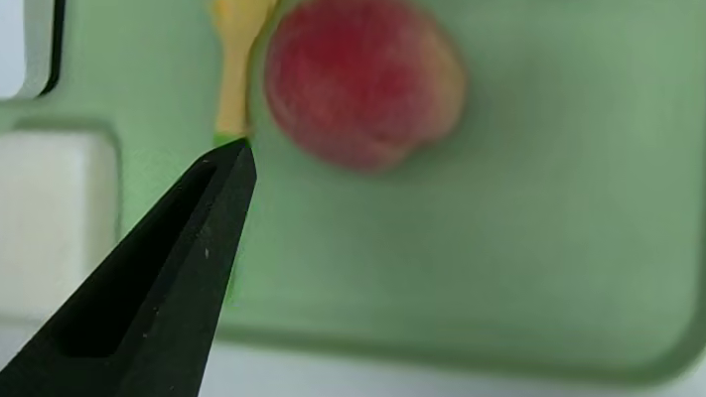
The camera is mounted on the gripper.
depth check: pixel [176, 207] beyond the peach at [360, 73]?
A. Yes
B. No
B
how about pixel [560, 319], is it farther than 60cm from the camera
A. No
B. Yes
A
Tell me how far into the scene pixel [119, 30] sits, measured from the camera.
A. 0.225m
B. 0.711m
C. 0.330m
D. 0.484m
C
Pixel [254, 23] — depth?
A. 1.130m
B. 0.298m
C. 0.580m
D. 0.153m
B
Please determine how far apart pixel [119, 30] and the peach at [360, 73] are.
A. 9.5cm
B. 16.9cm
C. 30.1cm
B
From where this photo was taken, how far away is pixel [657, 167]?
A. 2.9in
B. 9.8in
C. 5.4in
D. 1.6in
B
